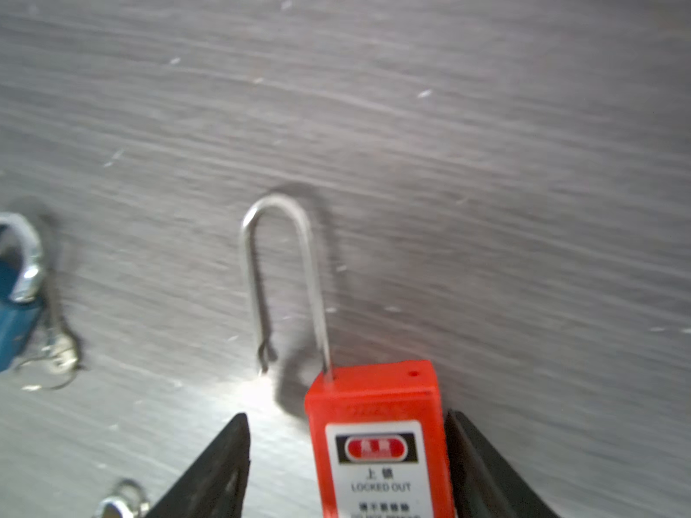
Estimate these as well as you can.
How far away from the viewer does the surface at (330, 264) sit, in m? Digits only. 0.101
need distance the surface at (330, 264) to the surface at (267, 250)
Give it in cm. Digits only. 2.3
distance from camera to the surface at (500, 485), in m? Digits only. 0.062
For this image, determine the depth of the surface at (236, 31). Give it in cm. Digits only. 10.1
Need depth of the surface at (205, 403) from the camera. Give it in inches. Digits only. 4.5
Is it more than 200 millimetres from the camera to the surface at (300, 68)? No.
